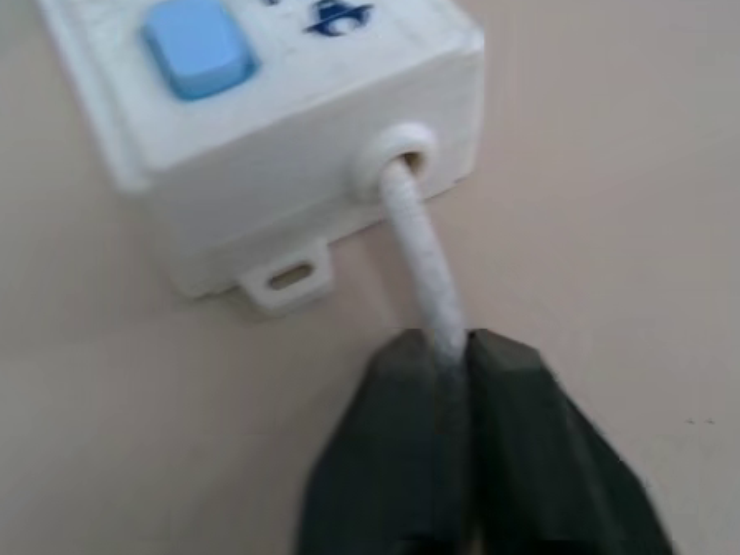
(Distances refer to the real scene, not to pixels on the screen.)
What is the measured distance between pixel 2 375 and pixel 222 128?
5.7 centimetres

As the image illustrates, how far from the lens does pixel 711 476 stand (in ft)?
0.303

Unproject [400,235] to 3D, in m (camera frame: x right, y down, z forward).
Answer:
(0.005, -0.006, 0.102)

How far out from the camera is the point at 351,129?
9.9 centimetres

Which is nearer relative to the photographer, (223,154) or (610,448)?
(610,448)

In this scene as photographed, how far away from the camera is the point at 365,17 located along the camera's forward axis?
0.335 ft

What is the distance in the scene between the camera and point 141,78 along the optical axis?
98mm

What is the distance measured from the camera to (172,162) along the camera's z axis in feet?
0.295

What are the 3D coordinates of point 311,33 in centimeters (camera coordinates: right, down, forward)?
(-0.9, -3.7, 10.1)

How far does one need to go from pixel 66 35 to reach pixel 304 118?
0.146 ft

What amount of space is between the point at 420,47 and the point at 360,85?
0.038ft

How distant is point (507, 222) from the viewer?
116mm

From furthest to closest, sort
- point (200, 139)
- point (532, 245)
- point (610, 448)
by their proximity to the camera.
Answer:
1. point (532, 245)
2. point (200, 139)
3. point (610, 448)

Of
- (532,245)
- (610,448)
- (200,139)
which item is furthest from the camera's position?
(532,245)

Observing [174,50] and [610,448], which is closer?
[610,448]

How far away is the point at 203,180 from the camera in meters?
0.093

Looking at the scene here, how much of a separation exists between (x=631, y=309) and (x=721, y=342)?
0.048 feet

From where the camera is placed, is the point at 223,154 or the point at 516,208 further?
the point at 516,208

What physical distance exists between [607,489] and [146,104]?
79 mm

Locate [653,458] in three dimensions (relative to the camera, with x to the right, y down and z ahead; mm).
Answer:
(42, 27, 94)

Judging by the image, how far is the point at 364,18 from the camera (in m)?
0.102

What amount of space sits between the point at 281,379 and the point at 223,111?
0.139 ft

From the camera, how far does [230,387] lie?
105 mm
